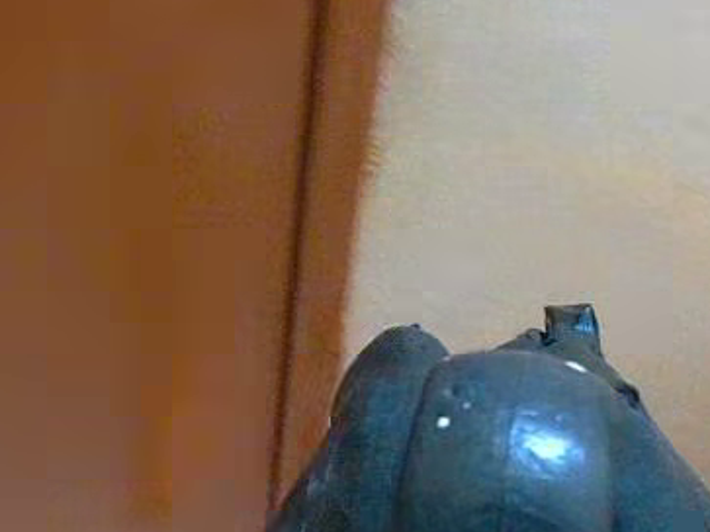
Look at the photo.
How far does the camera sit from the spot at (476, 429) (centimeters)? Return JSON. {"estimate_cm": 6}
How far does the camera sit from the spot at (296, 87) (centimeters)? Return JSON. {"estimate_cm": 50}
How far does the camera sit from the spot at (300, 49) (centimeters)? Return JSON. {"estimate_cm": 48}
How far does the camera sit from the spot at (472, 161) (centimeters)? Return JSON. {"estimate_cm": 49}
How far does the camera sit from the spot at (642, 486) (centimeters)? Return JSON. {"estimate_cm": 6}
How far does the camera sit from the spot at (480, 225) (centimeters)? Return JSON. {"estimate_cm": 51}
